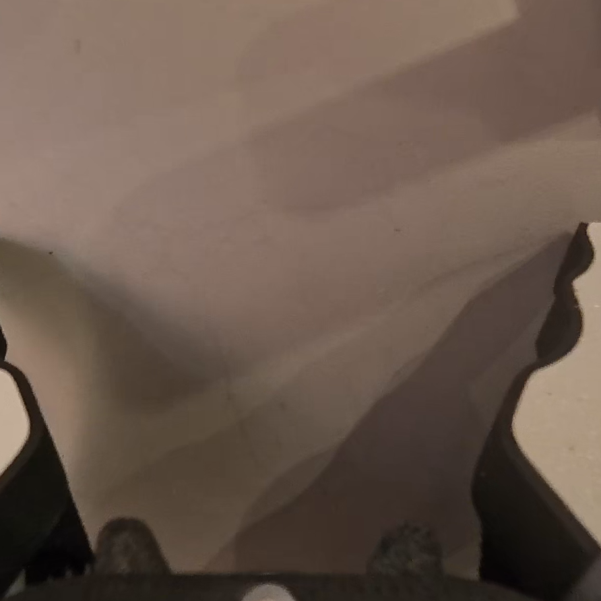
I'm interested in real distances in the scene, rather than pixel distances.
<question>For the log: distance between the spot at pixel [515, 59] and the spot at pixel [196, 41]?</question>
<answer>80 millimeters.</answer>
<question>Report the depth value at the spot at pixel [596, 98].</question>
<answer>133 millimeters.</answer>
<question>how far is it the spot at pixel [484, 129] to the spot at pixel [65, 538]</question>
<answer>139 millimeters.</answer>
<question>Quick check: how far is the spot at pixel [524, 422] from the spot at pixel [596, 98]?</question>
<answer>98 millimeters.</answer>
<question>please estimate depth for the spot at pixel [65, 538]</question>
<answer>130 millimeters.</answer>
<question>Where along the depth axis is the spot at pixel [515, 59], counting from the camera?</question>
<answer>132 millimeters.</answer>
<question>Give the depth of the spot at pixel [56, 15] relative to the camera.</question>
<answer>126 millimeters.</answer>
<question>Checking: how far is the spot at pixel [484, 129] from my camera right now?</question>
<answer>132 millimeters.</answer>
